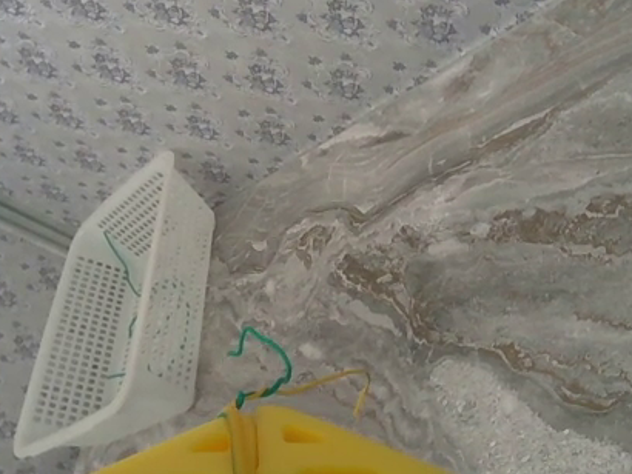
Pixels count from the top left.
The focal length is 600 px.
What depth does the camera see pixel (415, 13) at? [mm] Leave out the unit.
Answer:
569
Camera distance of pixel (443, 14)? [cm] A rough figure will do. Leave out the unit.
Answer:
57
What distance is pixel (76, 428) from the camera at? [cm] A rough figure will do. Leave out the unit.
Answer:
59
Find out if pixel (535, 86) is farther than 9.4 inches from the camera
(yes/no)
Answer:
Yes.
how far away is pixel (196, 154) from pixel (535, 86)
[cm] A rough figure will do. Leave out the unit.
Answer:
42
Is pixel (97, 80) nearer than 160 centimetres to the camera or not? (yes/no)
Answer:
Yes.
